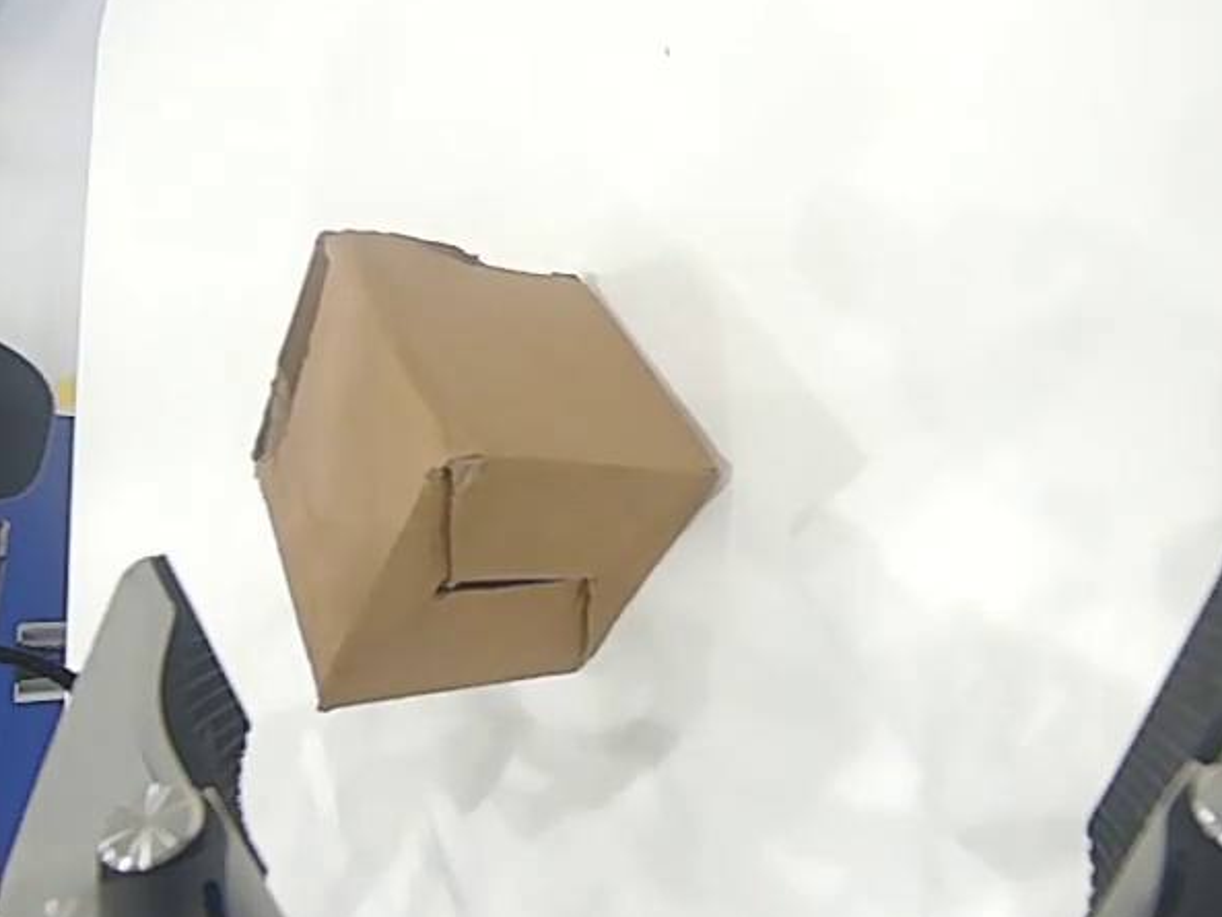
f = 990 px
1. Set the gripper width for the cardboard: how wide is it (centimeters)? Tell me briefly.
The width across the cardboard works out to 10.9 centimeters.
